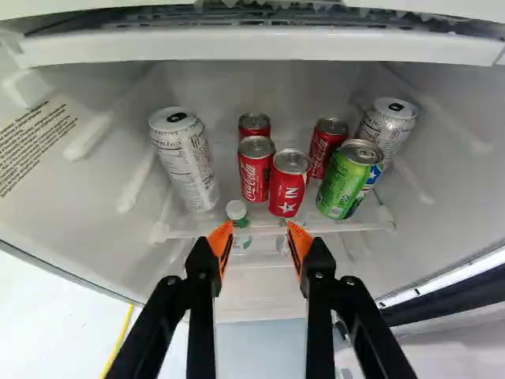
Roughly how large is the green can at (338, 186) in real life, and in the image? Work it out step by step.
Real size ≈ 12.5 cm
Endpoints: (322, 213), (367, 141)
Size in the image = sqrt((367 - 322)^2 + (213 - 141)^2) = 85 px
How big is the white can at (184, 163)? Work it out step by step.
Real size ≈ 15.3 cm
Endpoints: (172, 107), (194, 211)
Size in the image = sqrt((194 - 172)^2 + (211 - 107)^2) = 106 px
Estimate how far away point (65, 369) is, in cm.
46.4
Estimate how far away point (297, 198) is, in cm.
27.8
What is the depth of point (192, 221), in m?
0.332
